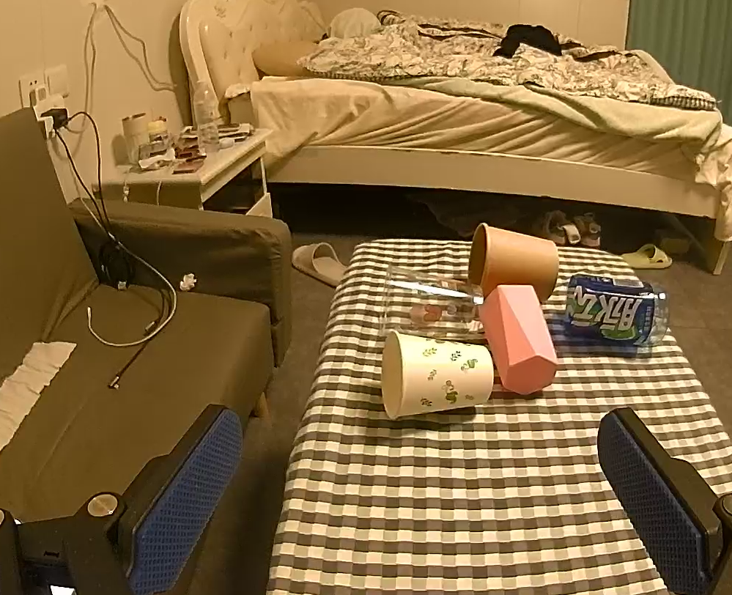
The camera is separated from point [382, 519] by 0.3 meters.
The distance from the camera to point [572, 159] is 1.3 meters.
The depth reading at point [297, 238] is 1.7 meters.
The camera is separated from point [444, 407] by 0.4 meters.
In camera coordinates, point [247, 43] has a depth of 1.6 meters.
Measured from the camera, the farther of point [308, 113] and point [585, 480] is point [308, 113].
